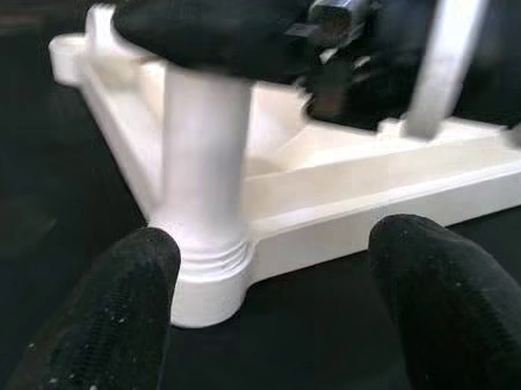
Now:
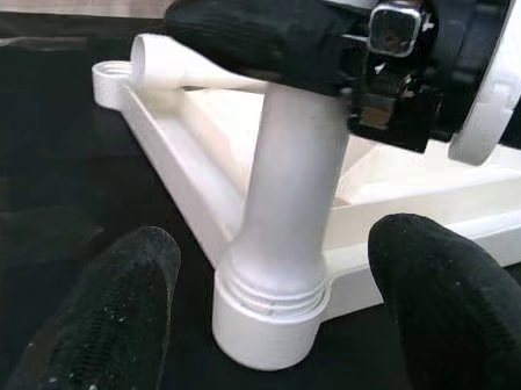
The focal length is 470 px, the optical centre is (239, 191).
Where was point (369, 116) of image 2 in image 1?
moved
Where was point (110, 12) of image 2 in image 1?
out of view
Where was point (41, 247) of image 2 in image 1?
out of view
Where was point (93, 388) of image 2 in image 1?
on the gripper
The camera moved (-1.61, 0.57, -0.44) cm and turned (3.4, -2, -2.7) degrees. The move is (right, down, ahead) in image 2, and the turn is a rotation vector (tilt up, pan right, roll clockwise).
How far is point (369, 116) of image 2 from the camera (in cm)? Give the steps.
Match in image 1: it moved, so can't triangulate
Estimated depth ≈ 13.6 cm
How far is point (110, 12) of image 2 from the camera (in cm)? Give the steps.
Match in image 1: out of view, so can't triangulate
Estimated depth ≈ 102.2 cm
